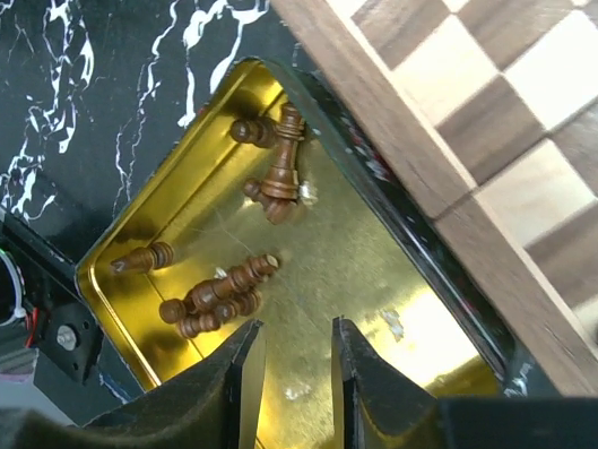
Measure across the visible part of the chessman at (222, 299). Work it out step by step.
Physical size ~ 6.0 cm
Opposite edges: (173, 324), (268, 277)
Size in the image = sqrt((268 - 173)**2 + (324 - 277)**2) = 106 px
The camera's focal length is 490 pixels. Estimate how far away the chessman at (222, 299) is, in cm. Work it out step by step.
Distance from the camera = focal length * physical size / size in the image = 490 * 6.0 / 106 = 27.7 cm
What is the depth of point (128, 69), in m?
0.292
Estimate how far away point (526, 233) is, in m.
0.187
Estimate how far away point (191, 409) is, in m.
0.080
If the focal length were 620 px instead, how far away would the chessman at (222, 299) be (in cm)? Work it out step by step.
Distance from the camera = focal length * physical size / size in the image = 620 * 6.0 / 106 = 35.1 cm
